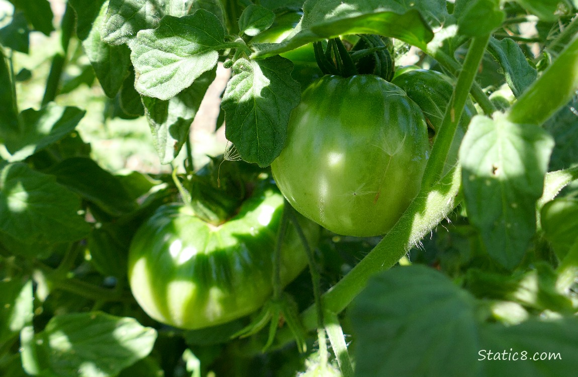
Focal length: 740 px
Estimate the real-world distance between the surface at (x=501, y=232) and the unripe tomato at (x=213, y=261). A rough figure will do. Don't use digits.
Six inches.
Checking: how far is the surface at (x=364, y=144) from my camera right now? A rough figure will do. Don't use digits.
Nine inches.
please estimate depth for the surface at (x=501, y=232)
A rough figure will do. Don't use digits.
Eight inches.
